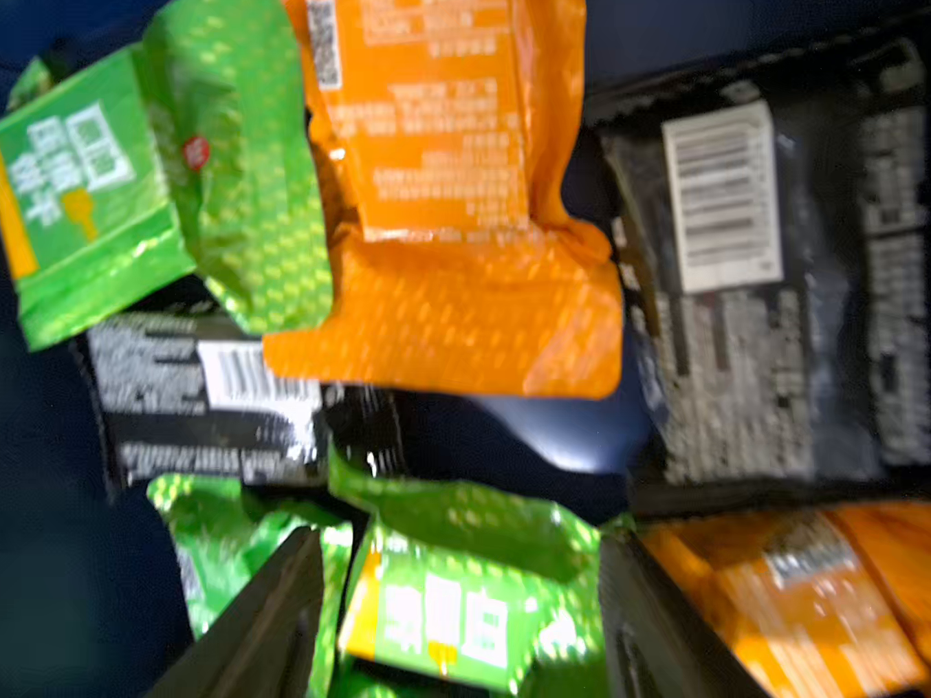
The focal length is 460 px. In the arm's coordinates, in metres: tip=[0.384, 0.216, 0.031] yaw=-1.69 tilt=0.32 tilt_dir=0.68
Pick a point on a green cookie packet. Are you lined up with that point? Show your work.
Green cookie packet: pixel (473, 604)
Spot straight below the gripper: (451, 545)
Gap right in the picture ≈ 0.006 m
Gap up in the picture ≈ -0.012 m
Picture right, in the arm's axes = (cos(yaw), sin(yaw)) = (cos(-1.69), sin(-1.69)) = (-0.119, -0.993)
Picture up, in the arm's axes = (-sin(yaw), cos(yaw)) = (0.993, -0.119)
Move = gap right × picture right + gap up × picture up = 0.006 × (-0.119, -0.993) + (-0.012) × (0.993, -0.119) = (-0.013, -0.005) m
Target = tip + move = (0.384, 0.216) + (-0.013, -0.005) = (0.371, 0.211) m
Distance to move = √((-0.013)² + (-0.005)²) = 0.014 m
Lined up (within 0.02 m)? 0.014 < 0.02, so yes
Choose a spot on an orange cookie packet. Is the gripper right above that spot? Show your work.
Orange cookie packet: pixel (441, 31)
Spot straight below the gripper: (451, 545)
Gap right in the picture ≈ -0.002 m
Gap up in the picture ≈ 0.092 m
Picture right, in the arm's axes = (cos(yaw), sin(yaw)) = (cos(-1.69), sin(-1.69)) = (-0.119, -0.993)
Picture up, in the arm's axes = (-sin(yaw), cos(yaw)) = (0.993, -0.119)
Move = gap right × picture right + gap up × picture up = -0.002 × (-0.119, -0.993) + 0.092 × (0.993, -0.119) = (0.092, -0.009) m
Target = tip + move = (0.384, 0.216) + (0.092, -0.009) = (0.476, 0.207) m
Distance to move = √(0.092² + (-0.009)²) = 0.092 m
Lined up (within 0.02 m)? 0.092 ≥ 0.02, so no
